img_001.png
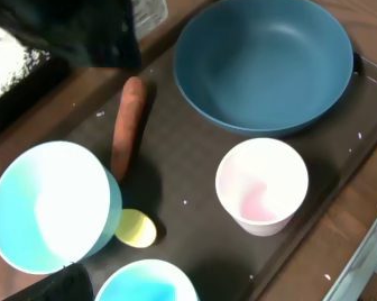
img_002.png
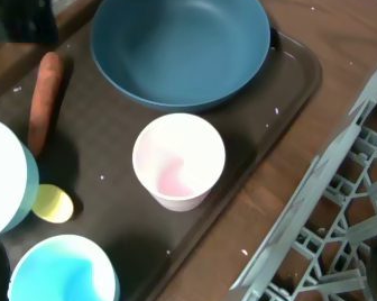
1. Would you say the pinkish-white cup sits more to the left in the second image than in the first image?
yes
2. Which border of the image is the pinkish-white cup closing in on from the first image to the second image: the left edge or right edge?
left edge
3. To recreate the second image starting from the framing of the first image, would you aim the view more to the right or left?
right
